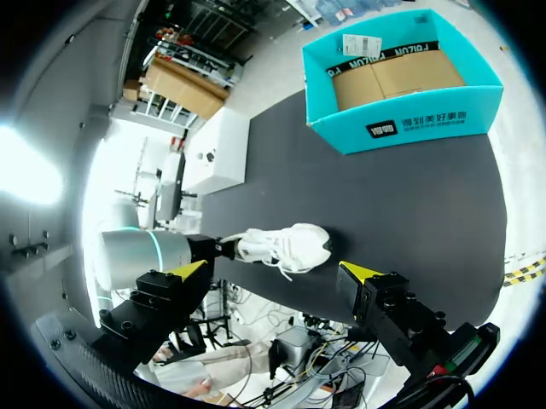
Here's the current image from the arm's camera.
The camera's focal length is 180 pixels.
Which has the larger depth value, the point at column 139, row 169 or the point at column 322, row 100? the point at column 139, row 169
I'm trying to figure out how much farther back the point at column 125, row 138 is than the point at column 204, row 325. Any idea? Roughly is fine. 124 centimeters
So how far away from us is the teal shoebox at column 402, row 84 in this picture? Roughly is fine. 30 centimeters
